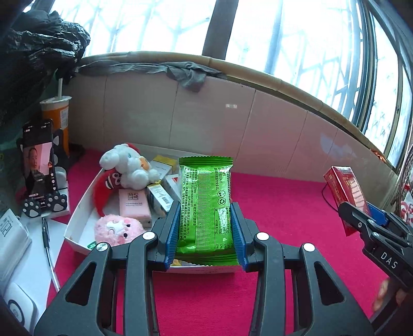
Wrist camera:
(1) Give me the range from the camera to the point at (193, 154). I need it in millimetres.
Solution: 425
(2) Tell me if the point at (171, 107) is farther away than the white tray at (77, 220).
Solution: Yes.
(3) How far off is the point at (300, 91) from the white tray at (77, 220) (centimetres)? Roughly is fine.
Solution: 64
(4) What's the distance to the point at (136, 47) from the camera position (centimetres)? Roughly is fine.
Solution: 43
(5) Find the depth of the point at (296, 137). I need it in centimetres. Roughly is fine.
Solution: 44
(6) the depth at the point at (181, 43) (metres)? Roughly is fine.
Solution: 0.45
